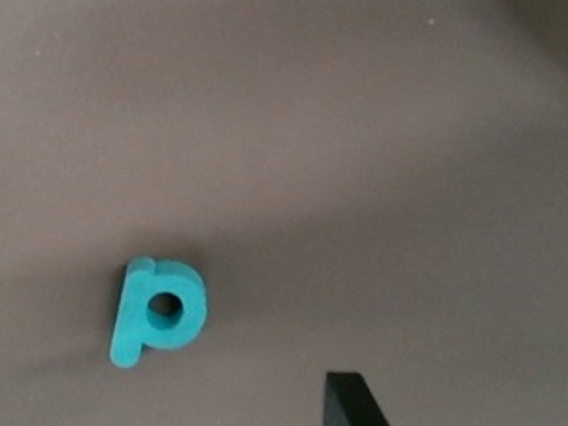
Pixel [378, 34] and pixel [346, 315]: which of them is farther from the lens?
Looking at pixel [378, 34] and pixel [346, 315], the one further back is pixel [346, 315].

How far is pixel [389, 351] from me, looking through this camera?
The depth of pixel [389, 351] is 9.1 in.

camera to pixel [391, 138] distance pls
Looking through the camera, pixel [391, 138] is about 8.1 in away.

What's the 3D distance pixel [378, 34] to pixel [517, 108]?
From pixel [378, 34] to pixel [517, 108] it is 1.7 in.

